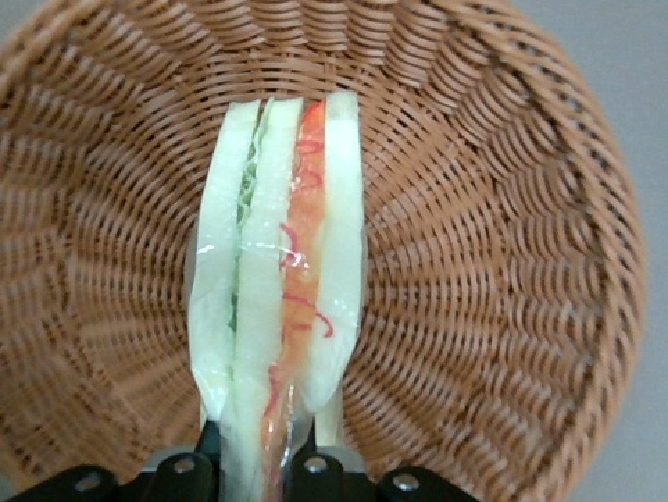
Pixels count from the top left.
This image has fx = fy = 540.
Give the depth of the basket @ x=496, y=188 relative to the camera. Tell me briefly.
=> 247 millimetres, roughly.
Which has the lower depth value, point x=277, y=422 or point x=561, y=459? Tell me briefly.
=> Looks like point x=277, y=422.
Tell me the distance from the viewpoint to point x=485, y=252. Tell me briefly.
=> Maybe 251 millimetres.
